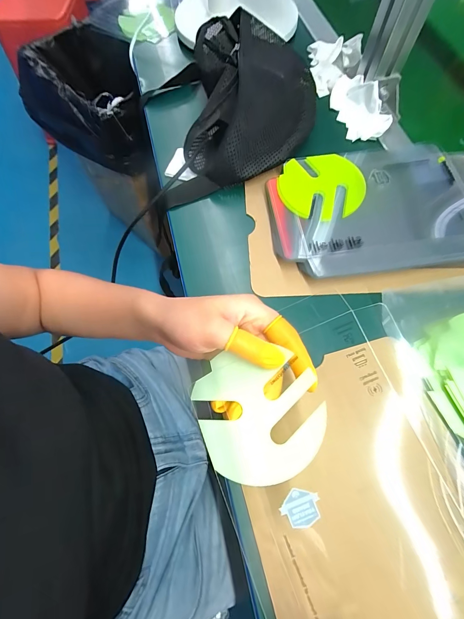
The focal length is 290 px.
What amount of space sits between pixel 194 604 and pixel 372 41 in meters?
0.730

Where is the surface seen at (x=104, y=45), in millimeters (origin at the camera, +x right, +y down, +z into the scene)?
(-354, -731, 810)

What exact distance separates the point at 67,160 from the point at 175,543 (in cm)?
134.4

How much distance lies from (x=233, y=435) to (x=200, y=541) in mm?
247

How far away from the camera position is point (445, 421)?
257 millimetres

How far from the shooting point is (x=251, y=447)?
205mm

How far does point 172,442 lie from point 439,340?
1.046ft

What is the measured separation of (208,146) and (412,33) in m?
0.274

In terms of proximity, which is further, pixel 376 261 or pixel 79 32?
pixel 79 32

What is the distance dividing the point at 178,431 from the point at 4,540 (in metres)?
0.249

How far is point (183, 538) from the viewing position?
0.355 m

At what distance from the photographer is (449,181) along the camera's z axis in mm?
337

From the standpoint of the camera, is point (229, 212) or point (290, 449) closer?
point (290, 449)

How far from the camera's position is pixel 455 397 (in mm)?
257

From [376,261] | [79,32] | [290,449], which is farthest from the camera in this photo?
[79,32]

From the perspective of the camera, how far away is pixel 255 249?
33.1cm

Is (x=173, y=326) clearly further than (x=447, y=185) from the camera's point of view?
No

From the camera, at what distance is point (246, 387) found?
219 mm

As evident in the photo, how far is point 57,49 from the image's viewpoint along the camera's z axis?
0.848 meters

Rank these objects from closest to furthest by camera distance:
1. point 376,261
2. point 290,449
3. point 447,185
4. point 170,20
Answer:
point 290,449, point 376,261, point 447,185, point 170,20

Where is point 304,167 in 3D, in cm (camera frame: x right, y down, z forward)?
(8.7, -17.1, 35.1)

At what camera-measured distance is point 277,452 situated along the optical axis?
0.202 meters

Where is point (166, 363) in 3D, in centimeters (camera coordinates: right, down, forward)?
(-10.3, 8.4, 45.7)
